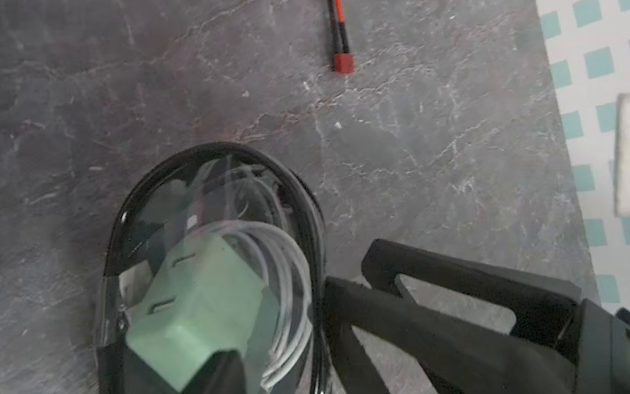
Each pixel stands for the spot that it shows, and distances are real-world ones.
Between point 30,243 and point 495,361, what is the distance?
15.7 centimetres

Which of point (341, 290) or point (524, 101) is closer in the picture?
point (341, 290)

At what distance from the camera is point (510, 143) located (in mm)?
418

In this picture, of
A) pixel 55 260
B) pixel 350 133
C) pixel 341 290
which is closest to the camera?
pixel 341 290

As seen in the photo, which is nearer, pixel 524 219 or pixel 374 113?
pixel 374 113

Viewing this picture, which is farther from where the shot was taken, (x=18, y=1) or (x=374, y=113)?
(x=374, y=113)

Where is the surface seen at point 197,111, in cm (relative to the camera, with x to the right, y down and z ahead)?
(-5.3, -3.9, 22.5)

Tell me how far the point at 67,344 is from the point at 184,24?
0.131 meters

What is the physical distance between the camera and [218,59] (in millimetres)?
234

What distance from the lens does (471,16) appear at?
1.317 ft

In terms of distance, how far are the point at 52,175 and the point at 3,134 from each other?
0.80 inches

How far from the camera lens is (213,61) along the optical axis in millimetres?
232

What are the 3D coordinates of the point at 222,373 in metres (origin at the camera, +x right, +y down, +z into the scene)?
(-0.016, 0.030, 0.098)

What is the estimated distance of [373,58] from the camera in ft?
1.010

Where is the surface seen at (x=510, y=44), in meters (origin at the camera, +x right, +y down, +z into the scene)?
(0.198, -0.144, 0.446)

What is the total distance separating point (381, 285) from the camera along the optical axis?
199 mm

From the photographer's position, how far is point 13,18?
18.1cm

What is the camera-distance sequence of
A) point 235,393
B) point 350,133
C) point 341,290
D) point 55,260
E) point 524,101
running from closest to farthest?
point 235,393, point 341,290, point 55,260, point 350,133, point 524,101

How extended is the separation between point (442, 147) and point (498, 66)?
13.6 centimetres

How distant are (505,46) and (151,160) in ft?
1.204

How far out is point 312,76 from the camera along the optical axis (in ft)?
0.892

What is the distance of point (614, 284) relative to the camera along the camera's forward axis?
53.3cm

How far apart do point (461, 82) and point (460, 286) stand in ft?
0.795
